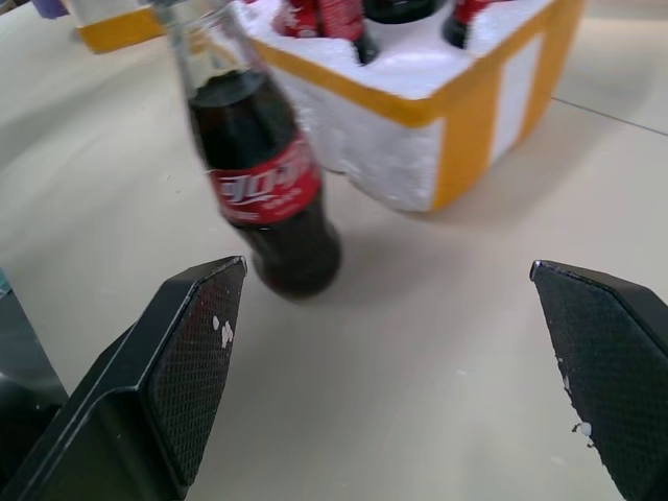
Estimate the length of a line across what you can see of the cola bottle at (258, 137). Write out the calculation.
Actual size ≈ 4.4 cm
Edge pixels: (202, 159), (295, 123)
Size in pixels = √((295 - 202)² + (159 - 123)²) = 100 px
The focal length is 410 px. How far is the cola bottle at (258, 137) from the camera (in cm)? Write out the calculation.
Distance = focal length · actual size / size in pixels = 410 · 4.4 / 100 = 18.0 cm
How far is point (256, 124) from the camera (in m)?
0.172
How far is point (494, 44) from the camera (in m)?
0.198
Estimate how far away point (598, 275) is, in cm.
8.1
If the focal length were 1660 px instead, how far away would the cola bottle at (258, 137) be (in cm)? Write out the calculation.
Distance = focal length · actual size / size in pixels = 1660 · 4.4 / 100 = 73.0 cm
